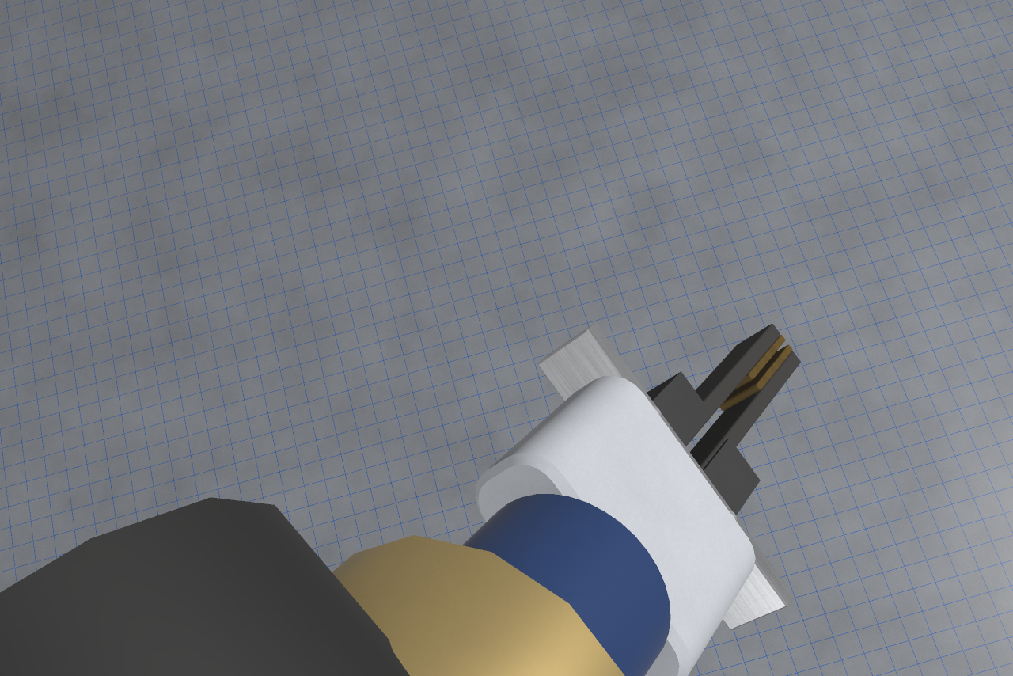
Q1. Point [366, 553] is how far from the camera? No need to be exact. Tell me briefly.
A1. 23 cm or so.

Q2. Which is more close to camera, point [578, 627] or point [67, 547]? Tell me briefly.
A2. Point [578, 627] is closer to the camera.

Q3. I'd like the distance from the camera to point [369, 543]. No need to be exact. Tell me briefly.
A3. Maybe 74 cm.

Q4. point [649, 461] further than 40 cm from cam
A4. no

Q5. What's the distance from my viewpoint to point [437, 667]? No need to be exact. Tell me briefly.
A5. Estimated at 19 cm.

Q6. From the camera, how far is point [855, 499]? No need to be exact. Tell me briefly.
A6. Point [855, 499] sits about 72 cm away.

